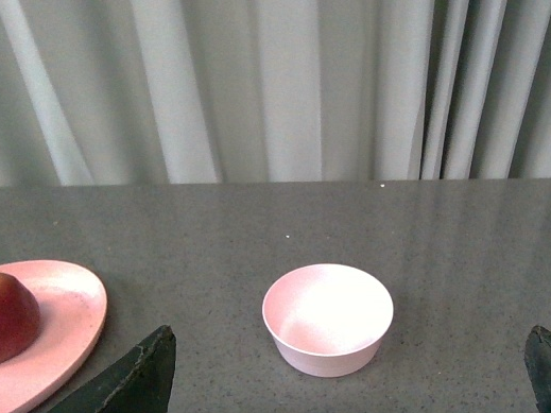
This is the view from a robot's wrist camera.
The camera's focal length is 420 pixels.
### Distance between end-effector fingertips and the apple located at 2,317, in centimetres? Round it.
40

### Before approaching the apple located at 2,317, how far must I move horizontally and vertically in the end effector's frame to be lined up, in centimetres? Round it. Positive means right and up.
-29, -18

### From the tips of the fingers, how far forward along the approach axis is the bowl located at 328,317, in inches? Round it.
11

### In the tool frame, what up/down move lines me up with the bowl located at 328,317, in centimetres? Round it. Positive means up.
-22

